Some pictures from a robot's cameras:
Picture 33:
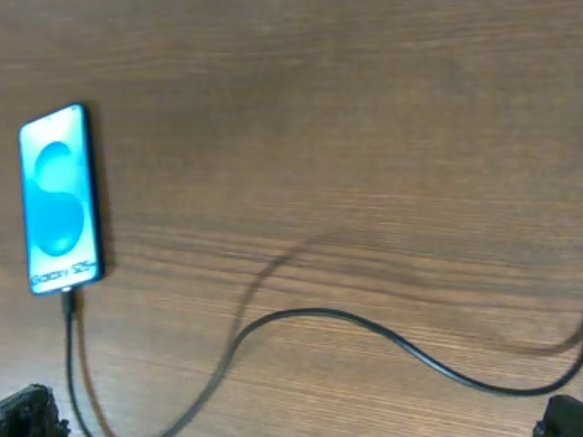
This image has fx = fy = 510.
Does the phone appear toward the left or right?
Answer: left
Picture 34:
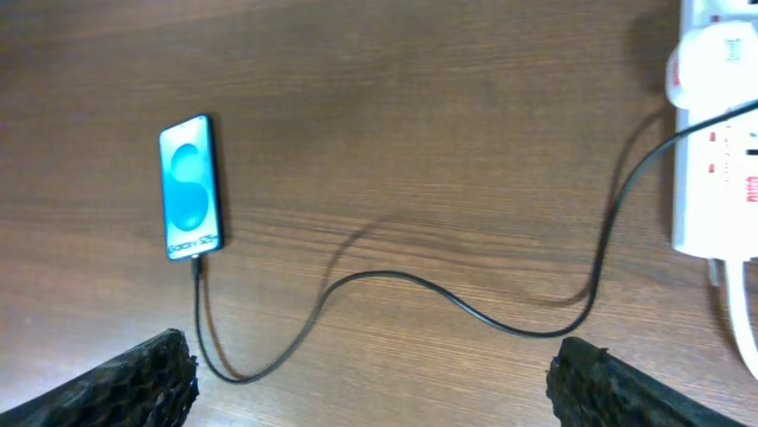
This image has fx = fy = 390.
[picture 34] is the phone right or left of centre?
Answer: left
